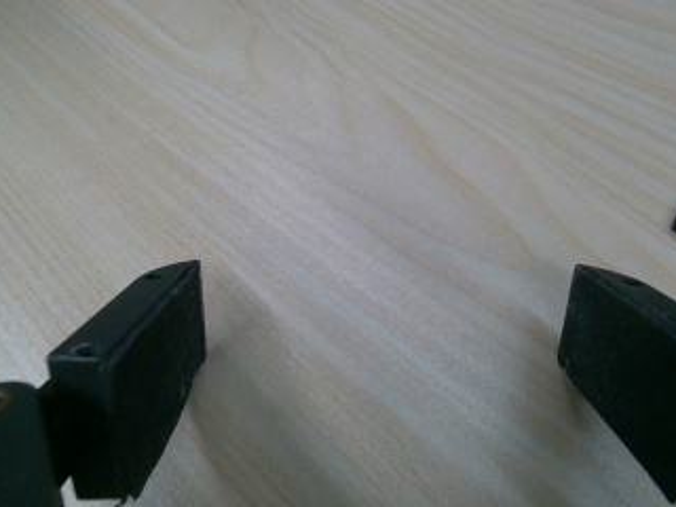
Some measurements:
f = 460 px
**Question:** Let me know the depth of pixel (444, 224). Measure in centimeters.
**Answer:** 12.0 centimeters.

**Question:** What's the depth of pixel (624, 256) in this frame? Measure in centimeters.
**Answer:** 11.6 centimeters.

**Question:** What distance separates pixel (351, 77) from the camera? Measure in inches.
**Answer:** 5.8 inches.

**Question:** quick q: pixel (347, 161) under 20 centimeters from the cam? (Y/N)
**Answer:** Y.

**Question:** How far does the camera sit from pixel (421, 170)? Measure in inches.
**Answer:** 5.1 inches.

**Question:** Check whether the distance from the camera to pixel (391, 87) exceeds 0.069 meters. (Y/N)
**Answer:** Y.

